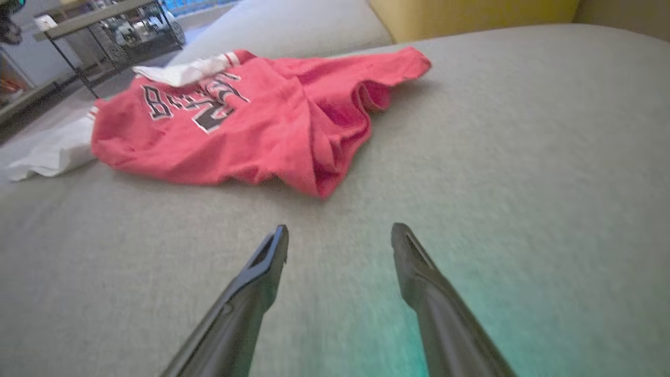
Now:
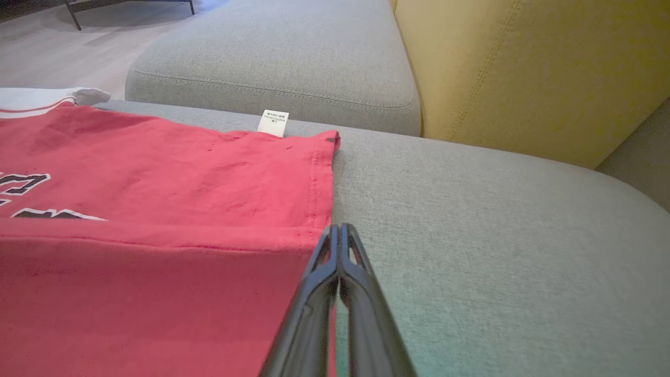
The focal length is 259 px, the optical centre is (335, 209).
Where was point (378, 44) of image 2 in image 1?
[344, 5]
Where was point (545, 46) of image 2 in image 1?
out of view
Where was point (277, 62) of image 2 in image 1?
[261, 39]
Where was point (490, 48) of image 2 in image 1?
out of view
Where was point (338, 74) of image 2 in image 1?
[312, 32]
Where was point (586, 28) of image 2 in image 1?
out of view
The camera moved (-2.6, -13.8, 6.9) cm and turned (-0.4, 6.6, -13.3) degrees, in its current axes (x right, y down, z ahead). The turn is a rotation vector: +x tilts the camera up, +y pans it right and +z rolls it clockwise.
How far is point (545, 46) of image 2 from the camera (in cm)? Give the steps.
In image 1: out of view, so can't triangulate
Depth ≈ 31.8 cm
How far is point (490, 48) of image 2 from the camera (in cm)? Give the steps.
In image 1: out of view, so can't triangulate
Depth ≈ 33.7 cm
